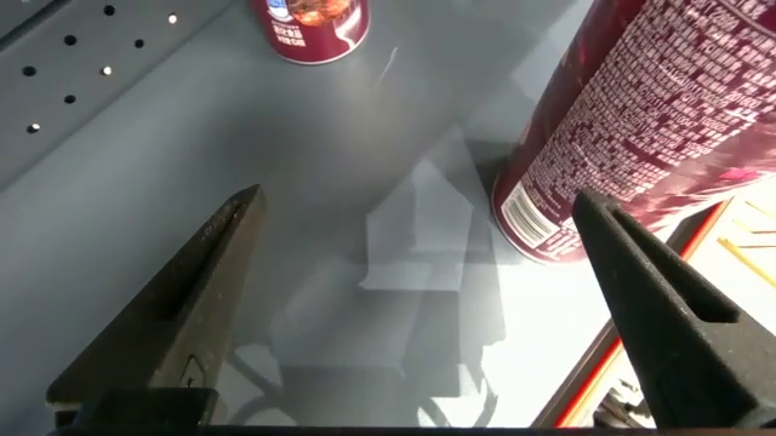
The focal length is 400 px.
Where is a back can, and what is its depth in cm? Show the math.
Location: (309, 27)
Endpoints: (264, 32), (366, 32)
Size in the image = 366 - 264 = 102 px
Physical size: about 5.8 cm
Depth = focal length * physical size / size in the image = 400 * 5.8 / 102 = 22.7 cm
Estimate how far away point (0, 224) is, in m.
0.211
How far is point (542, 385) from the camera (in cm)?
17.2
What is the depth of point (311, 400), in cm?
17.6
